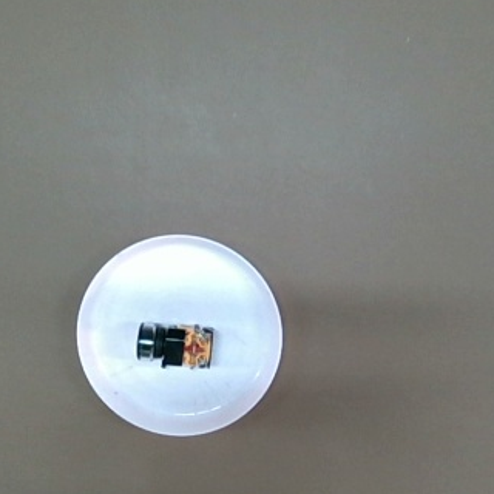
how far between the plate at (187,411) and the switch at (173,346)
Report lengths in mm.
It's about 74 mm.
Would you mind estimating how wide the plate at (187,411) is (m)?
0.186 m, roughly.
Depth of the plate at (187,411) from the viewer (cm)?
The camera is 56.5 cm from the plate at (187,411).
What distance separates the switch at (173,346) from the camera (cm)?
Around 52.8 cm.
